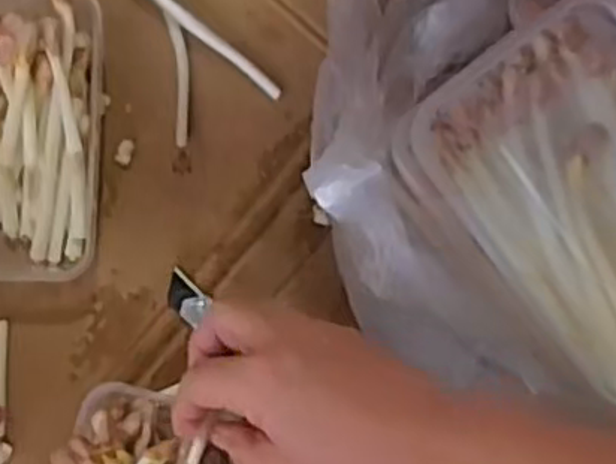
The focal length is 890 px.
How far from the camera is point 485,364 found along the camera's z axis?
0.501 meters

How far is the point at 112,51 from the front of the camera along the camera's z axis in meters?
0.543

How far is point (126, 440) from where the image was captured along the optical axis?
47.1cm

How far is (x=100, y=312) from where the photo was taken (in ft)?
1.741

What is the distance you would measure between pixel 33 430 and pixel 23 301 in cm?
7.8

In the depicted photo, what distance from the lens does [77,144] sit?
19.67 inches

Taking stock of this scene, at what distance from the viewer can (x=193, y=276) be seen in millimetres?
536

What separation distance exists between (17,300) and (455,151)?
28.2 centimetres

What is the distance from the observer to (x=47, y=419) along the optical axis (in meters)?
0.523

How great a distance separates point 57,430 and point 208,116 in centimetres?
20.9

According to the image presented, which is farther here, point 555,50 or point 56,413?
point 56,413

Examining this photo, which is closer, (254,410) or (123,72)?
(254,410)

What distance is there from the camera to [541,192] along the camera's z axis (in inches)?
16.03

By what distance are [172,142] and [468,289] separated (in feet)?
0.717

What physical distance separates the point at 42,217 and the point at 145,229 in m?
0.061

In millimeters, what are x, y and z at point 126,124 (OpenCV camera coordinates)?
(-110, -64, 540)

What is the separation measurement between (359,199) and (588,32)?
137 mm

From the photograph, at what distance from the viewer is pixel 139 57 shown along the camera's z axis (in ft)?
1.776

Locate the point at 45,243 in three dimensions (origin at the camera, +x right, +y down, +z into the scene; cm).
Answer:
(-15.4, 0.7, 51.8)

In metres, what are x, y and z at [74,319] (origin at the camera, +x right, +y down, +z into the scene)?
(-0.141, 0.053, 0.529)
